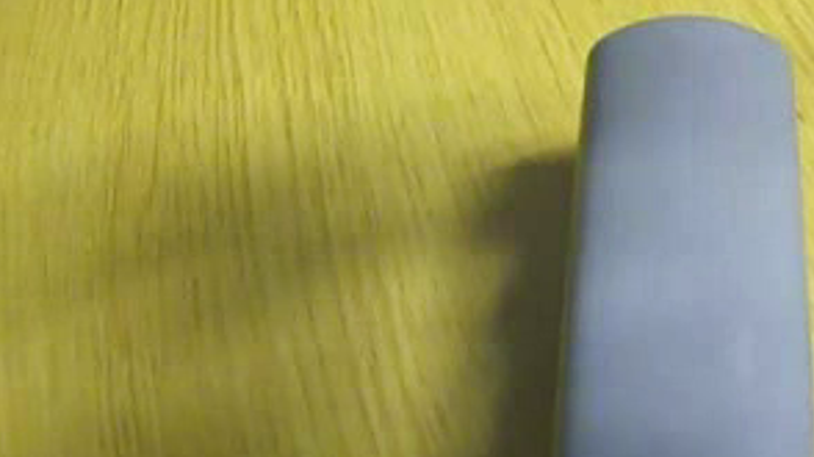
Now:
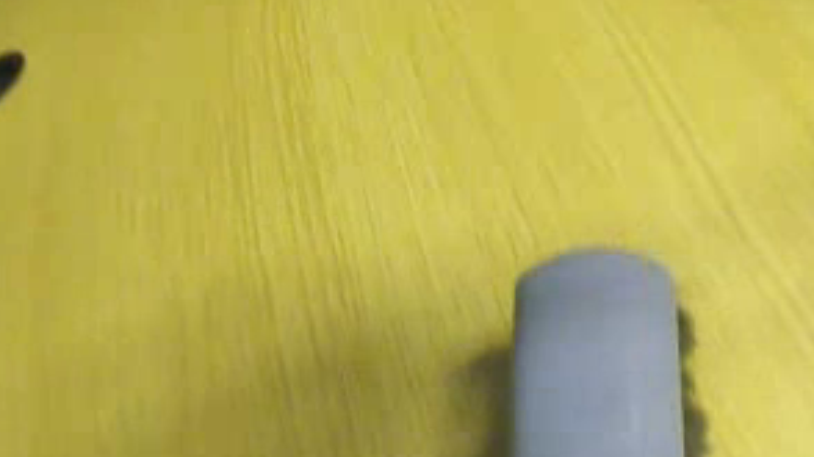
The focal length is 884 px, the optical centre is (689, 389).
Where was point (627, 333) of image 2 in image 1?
[741, 109]
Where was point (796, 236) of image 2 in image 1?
out of view
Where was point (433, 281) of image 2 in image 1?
[450, 85]
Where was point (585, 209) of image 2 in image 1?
[637, 22]
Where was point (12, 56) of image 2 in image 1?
out of view
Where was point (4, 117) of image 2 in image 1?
out of view
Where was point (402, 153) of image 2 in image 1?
out of view
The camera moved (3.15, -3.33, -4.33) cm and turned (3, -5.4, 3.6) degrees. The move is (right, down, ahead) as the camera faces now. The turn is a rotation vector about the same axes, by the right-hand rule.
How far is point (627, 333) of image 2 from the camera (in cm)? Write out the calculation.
Match in image 1: (741, 109)
Lens distortion: too large to triangulate
Estimated depth ~ 19.6 cm
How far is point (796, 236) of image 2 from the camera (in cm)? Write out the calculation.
Match in image 1: out of view, so can't triangulate
Estimated depth ~ 25.3 cm
